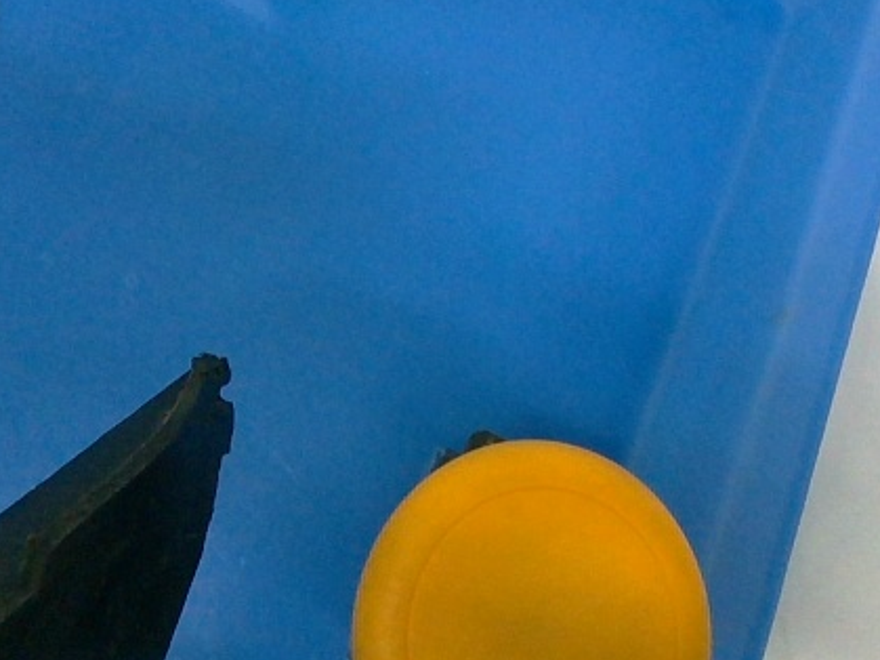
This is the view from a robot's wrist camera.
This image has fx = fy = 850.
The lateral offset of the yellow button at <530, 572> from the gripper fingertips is 0.2 inches to the left.
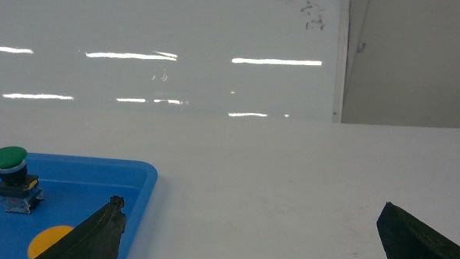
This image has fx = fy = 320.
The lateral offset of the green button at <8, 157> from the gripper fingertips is 9.8 inches to the left.
